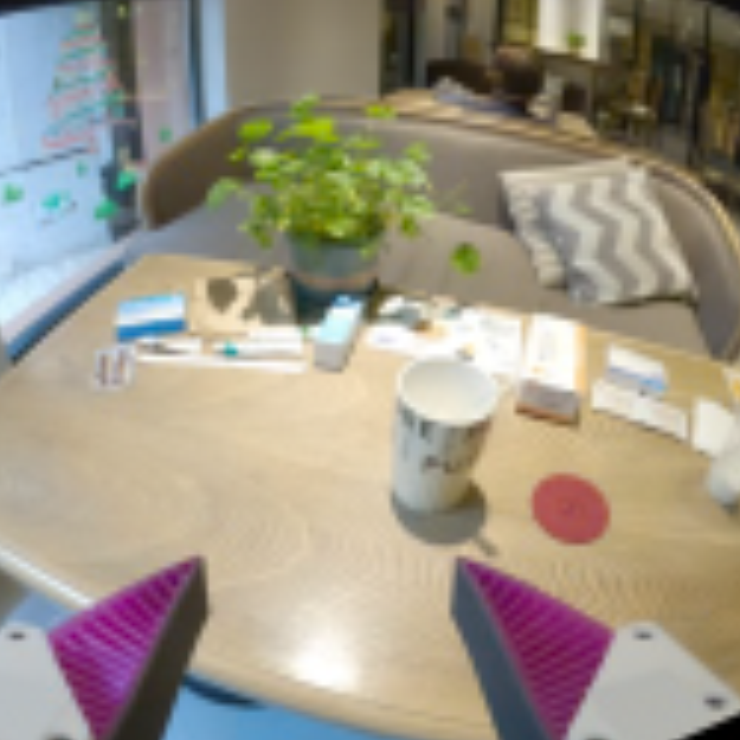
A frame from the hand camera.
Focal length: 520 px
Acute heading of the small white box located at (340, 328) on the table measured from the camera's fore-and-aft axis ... 10°
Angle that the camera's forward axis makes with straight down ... 51°
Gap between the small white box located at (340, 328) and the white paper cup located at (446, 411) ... 168 millimeters
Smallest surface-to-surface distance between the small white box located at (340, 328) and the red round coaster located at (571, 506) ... 282 millimeters
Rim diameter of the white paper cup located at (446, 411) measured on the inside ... 85 millimeters
